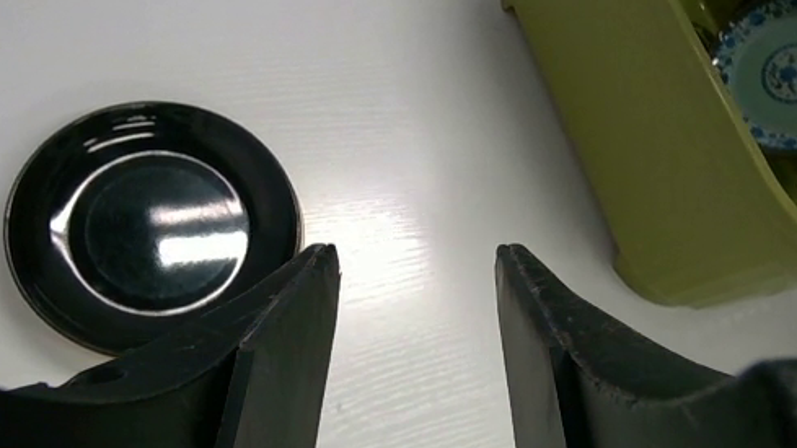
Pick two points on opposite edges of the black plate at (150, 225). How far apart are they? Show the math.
Real span ≈ 14.0 cm
Edges: (15, 280), (267, 151)
Span in the image = sqrt((267 - 15)^2 + (280 - 151)^2) = 283 px
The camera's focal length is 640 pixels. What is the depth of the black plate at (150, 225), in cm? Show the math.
Distance = focal length * real span / span in the image = 640 * 14.0 / 283 = 31.7 cm
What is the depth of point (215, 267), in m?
0.347
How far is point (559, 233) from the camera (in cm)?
47.2
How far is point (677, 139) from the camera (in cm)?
39.6
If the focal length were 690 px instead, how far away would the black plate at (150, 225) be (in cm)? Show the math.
Distance = focal length * real span / span in the image = 690 * 14.0 / 283 = 34.1 cm
